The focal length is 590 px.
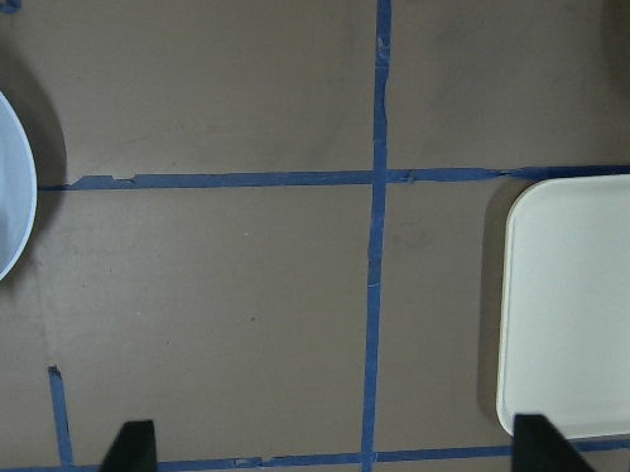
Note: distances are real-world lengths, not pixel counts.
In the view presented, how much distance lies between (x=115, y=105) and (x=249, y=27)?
0.343 feet

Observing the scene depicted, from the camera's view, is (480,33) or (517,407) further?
(517,407)

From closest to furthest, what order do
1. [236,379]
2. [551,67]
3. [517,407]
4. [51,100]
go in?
[51,100], [551,67], [236,379], [517,407]

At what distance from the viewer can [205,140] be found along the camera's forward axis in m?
0.403

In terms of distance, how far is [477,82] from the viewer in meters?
0.411

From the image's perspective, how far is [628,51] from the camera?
0.416 meters

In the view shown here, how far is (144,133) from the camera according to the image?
1.304 ft

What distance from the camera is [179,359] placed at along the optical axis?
45.1cm

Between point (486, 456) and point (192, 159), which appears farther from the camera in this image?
point (486, 456)

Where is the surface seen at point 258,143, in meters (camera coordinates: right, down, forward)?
(-0.040, -0.065, 0.408)

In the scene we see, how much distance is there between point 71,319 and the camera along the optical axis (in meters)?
0.433

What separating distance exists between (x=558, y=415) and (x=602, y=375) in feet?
0.159

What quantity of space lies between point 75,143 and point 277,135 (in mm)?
139

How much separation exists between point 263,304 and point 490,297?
17.5cm

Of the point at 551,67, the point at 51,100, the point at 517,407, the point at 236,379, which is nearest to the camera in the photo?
the point at 51,100

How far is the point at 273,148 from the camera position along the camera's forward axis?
16.14 inches

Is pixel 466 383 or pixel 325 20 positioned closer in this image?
pixel 325 20

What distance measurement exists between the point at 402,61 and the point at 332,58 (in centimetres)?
4.8

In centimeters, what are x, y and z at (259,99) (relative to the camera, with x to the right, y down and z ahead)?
(-3.8, -9.4, 39.9)

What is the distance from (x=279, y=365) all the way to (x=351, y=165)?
166 millimetres

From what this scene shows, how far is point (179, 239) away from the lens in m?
0.423

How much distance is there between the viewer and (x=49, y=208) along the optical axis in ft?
1.335

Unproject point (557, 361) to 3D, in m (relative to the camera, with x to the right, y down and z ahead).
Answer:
(0.193, 0.100, 0.482)
